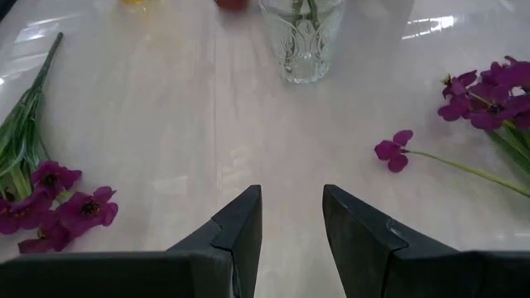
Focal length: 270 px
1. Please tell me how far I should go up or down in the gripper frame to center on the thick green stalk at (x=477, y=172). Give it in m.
The up/down offset of the thick green stalk at (x=477, y=172) from the tool axis, in the gripper's frame, is 0.027 m down.
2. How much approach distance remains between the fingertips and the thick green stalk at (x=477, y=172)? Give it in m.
Around 0.085 m forward.
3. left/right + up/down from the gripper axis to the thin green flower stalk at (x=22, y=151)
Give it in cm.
Go 22.2 cm to the left and 2.3 cm down.
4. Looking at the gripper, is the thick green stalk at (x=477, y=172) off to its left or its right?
Right, I think.
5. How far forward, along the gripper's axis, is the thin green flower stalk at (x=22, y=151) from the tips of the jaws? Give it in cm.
About 11.8 cm along the axis.
